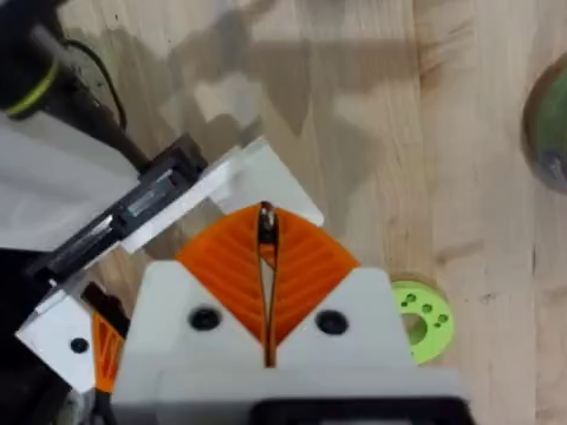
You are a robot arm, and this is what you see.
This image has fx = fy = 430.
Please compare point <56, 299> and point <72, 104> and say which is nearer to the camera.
point <72, 104>
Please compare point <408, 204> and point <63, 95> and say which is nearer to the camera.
point <63, 95>
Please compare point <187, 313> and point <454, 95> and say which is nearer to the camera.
point <187, 313>
